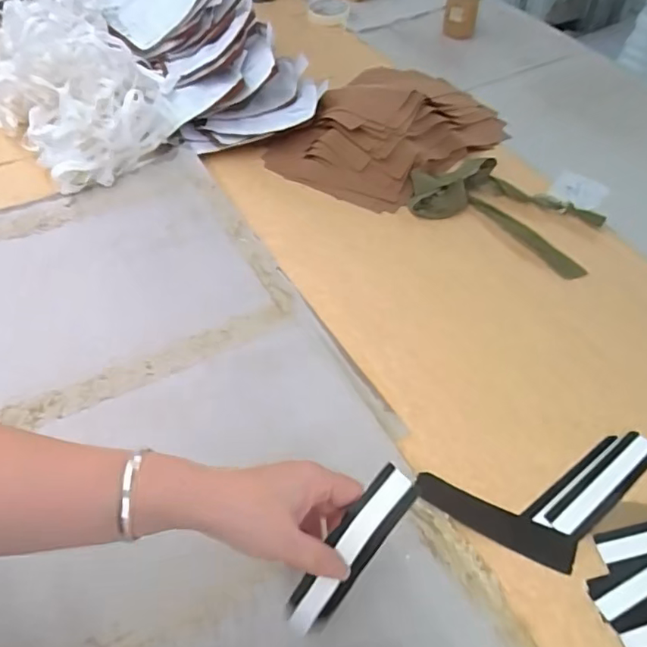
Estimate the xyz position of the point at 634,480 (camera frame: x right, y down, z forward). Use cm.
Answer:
(28.0, 14.2, 48.0)

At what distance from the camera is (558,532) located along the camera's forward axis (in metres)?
0.452

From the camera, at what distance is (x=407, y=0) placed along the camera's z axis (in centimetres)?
111.8

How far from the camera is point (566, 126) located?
3.077ft

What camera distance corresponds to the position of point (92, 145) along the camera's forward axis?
73.9 centimetres

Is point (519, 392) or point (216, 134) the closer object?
point (519, 392)

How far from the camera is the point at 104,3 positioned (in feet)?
2.902

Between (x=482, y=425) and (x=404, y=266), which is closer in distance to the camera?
(x=482, y=425)

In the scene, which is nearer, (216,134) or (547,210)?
(547,210)

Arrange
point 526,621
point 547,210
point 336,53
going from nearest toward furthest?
1. point 526,621
2. point 547,210
3. point 336,53

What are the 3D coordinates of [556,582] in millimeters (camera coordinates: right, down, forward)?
(188, 209, 430)

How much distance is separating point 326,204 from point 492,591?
1.725 ft

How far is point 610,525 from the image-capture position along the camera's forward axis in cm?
45.5

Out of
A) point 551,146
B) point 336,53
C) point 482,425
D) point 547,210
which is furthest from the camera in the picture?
point 336,53

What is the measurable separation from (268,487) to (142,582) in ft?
0.563

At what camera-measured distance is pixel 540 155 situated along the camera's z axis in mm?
963

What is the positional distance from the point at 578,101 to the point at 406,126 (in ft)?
1.261

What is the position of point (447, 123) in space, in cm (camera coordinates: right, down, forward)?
(18.5, -29.9, 79.6)

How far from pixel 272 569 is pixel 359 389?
0.192 metres

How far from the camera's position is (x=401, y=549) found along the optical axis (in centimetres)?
44.6

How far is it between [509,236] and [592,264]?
10.4 cm

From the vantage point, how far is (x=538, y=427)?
1.723ft

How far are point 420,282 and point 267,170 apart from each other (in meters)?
0.313
